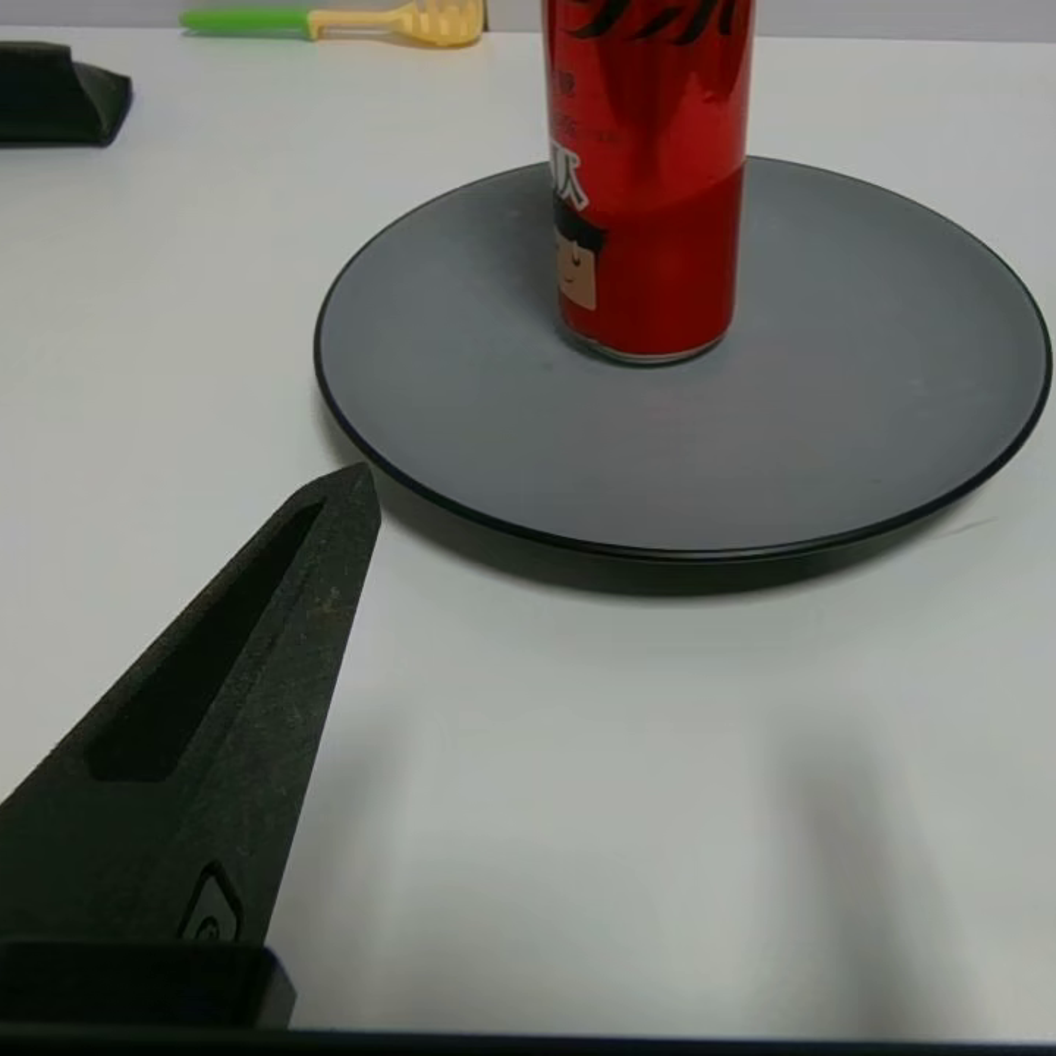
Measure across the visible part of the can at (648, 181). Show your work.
Physical size ≈ 5.3 cm
Endpoints: (555, 181), (742, 181)
Size in pixels = 742 − 555 = 187 px
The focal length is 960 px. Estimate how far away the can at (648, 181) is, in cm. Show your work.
Distance = focal length × physical size ÷ size in pixels = 960 × 5.3 ÷ 187 = 27.2 cm
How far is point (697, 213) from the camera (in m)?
0.268
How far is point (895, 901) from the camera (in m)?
0.183
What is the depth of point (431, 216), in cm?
34.0
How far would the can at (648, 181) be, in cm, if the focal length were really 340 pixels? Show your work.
Distance = focal length × physical size ÷ size in pixels = 340 × 5.3 ÷ 187 = 9.6 cm
